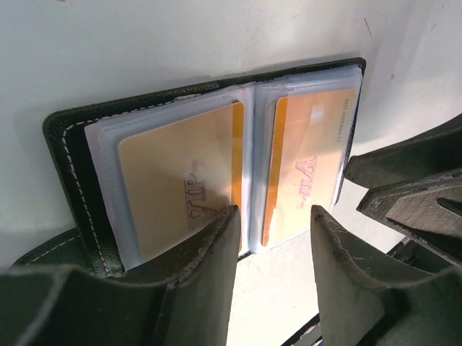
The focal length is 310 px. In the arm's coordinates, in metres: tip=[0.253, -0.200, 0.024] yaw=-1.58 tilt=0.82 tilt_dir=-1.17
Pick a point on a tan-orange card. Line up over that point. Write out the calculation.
Tan-orange card: pixel (314, 115)
Spot straight below the gripper: (255, 199)
Offset right in the picture ≈ 0.036 m
Offset up in the picture ≈ 0.036 m
Picture right, in the arm's axes = (cos(yaw), sin(yaw)) = (cos(-1.58), sin(-1.58)) = (-0.009, -1.000)
Picture up, in the arm's axes = (-sin(yaw), cos(yaw)) = (1.000, -0.009)
Move = offset right · picture right + offset up · picture up = 0.036 · (-0.009, -1.000) + 0.036 · (1.000, -0.009) = (0.036, -0.036) m
New position = tip + move = (0.253, -0.200) + (0.036, -0.036) = (0.289, -0.236) m
Length of the move = √(0.036² + (-0.036)²) = 0.051 m
Already lined up (within 0.02 m)? 0.051 ≥ 0.02, so no
